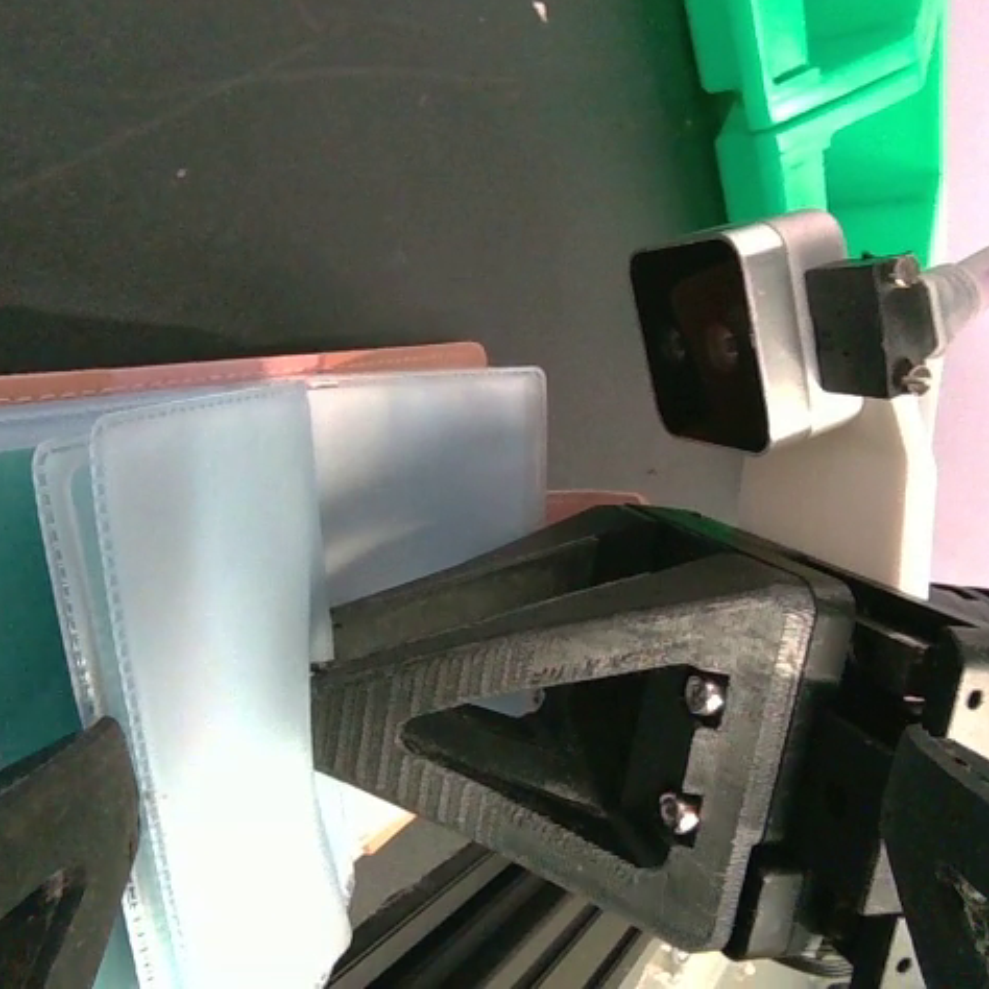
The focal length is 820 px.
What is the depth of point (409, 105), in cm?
17.6
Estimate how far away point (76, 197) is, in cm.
11.5
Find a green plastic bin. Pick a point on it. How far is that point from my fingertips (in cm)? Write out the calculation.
Where the fingertips would meet: pixel (512, 776), depth ≈ 9.6 cm
Green plastic bin: pixel (789, 51), depth ≈ 29.6 cm
Forward = object depth - fingertip depth = 29.6 - 9.6 = 20.0 cm
Right of the fingertips ≈ 10.2 cm
Down from the fingertips ≈ -19.5 cm
Total distance = √(forward² + right² + down²) = √(20.0² + 10.2² + (-19.5)²) = 29.7 cm
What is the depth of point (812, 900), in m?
0.132
